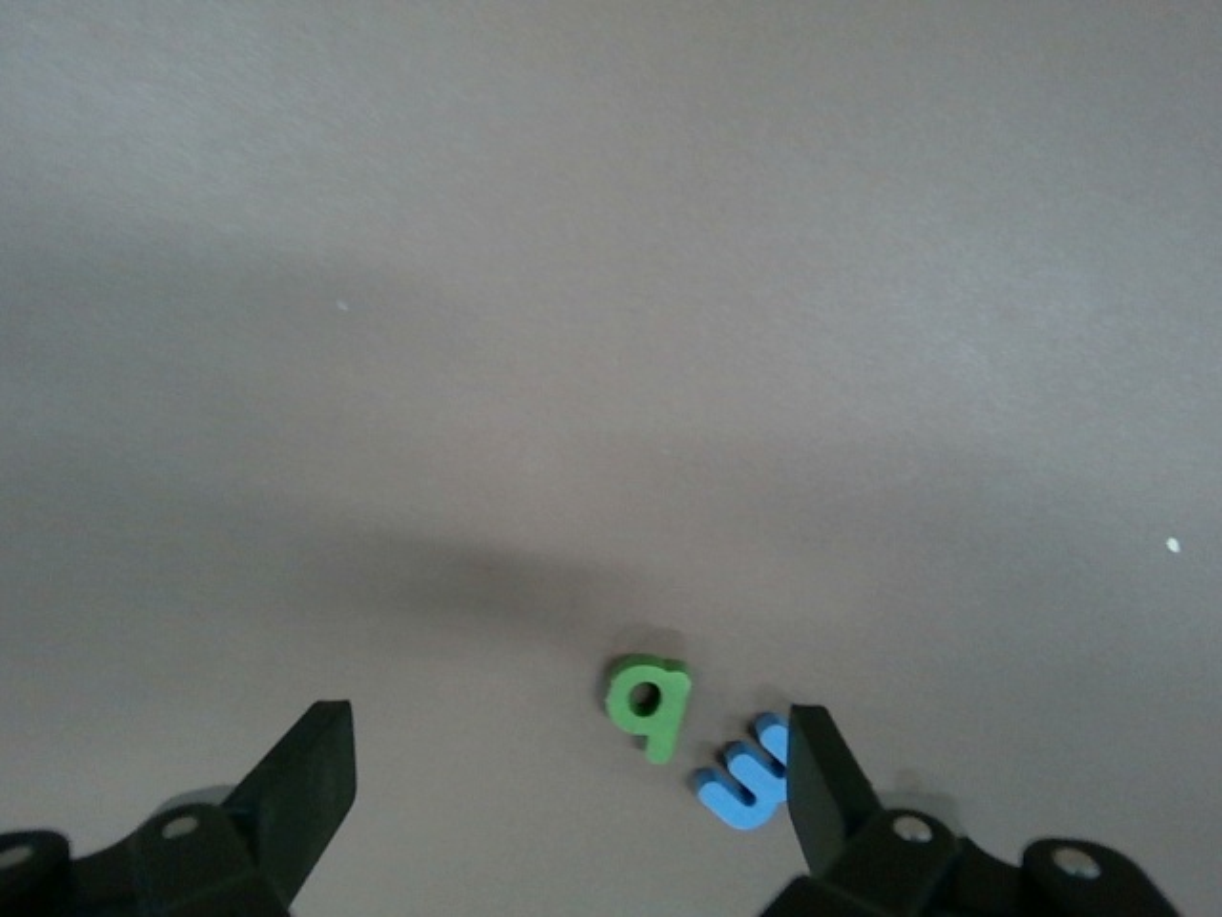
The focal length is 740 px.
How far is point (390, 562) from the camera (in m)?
0.221
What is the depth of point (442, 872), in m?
0.242
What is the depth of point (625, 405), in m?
0.214
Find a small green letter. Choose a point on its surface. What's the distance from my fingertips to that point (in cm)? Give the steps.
Where the fingertips would meet: at (570, 746), depth ≈ 16.4 cm
Small green letter: at (646, 692), depth ≈ 23.0 cm
Ahead = object depth − fingertip depth = 23.0 − 16.4 = 6.6 cm
Right of the fingertips ≈ 1.9 cm
Down from the fingertips ≈ 0.8 cm
Total distance = √(ahead² + right² + down²) = √(6.6² + 1.9² + 0.8²) = 6.9 cm
